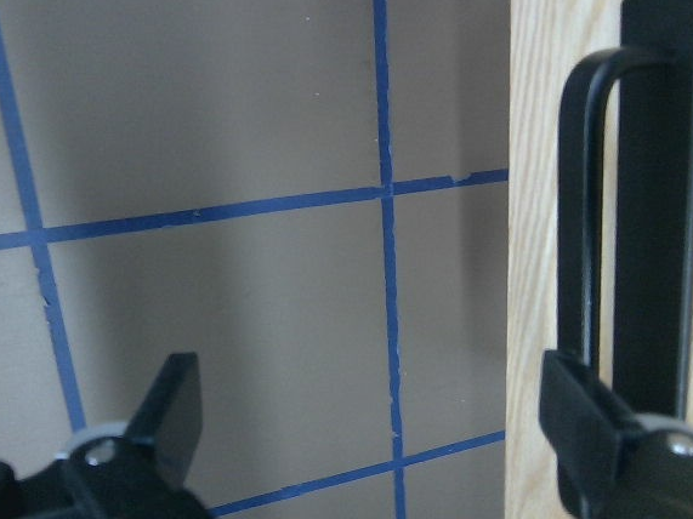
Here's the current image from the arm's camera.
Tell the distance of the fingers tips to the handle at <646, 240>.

4 in

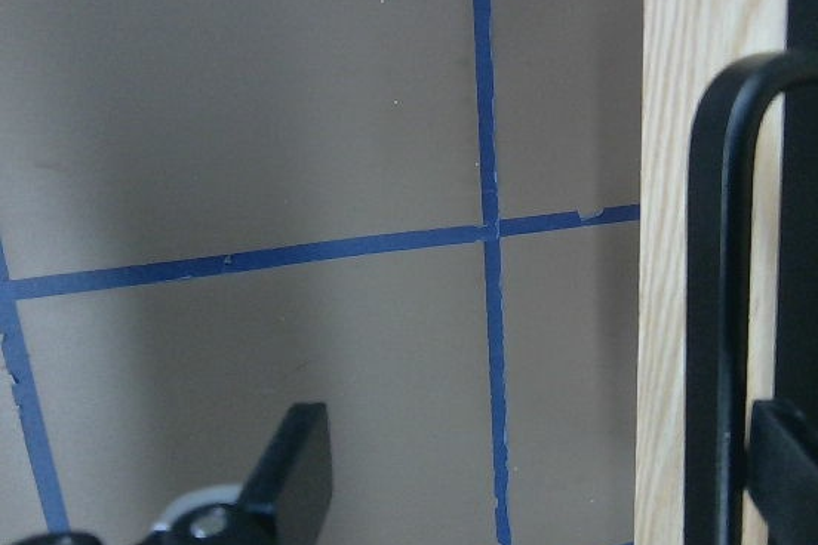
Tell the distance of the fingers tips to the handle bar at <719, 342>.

2 in

